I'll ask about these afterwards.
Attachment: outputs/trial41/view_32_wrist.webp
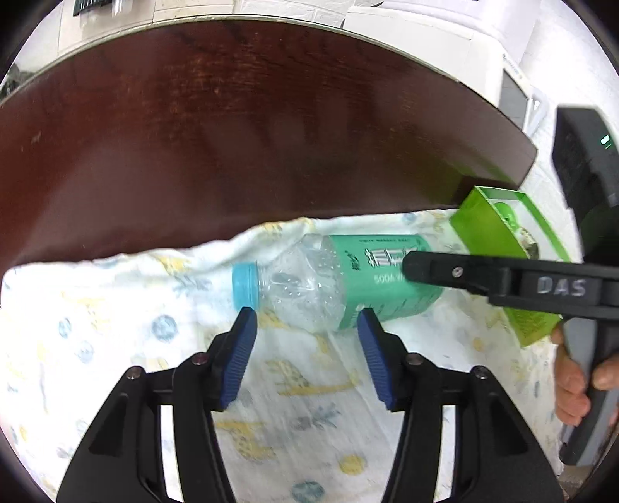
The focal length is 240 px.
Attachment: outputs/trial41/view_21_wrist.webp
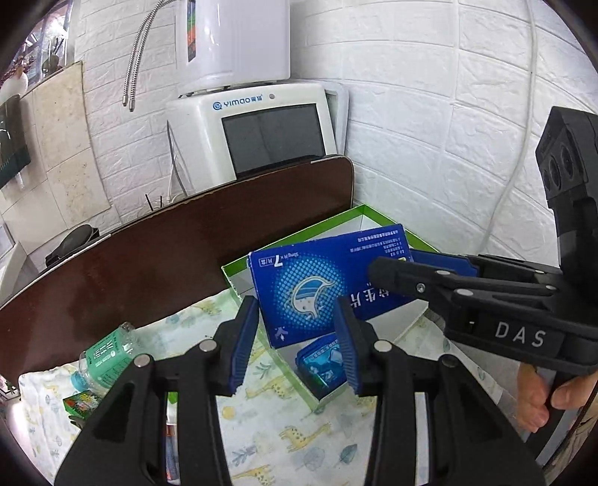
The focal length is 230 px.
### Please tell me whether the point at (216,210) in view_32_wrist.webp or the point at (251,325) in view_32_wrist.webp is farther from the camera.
the point at (216,210) in view_32_wrist.webp

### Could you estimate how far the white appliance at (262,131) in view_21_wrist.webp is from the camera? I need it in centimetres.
28.5 centimetres or so.

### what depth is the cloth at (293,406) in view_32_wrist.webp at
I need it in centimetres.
Around 12.7 centimetres.

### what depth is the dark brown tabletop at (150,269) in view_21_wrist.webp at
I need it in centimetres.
That's 23.0 centimetres.

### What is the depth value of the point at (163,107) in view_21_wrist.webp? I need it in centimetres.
It's 50.6 centimetres away.

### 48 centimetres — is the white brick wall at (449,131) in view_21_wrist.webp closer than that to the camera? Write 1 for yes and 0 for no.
1

